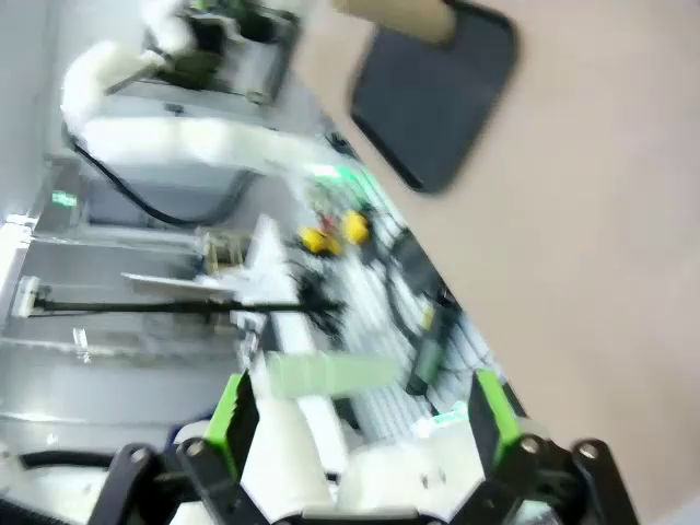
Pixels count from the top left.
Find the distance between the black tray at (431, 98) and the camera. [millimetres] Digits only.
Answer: 505
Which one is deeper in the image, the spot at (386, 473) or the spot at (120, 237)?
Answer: spot at (120, 237)
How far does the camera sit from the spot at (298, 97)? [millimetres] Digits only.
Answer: 3281
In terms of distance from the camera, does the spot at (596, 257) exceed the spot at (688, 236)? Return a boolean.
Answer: true
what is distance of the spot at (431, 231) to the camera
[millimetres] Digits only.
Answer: 505
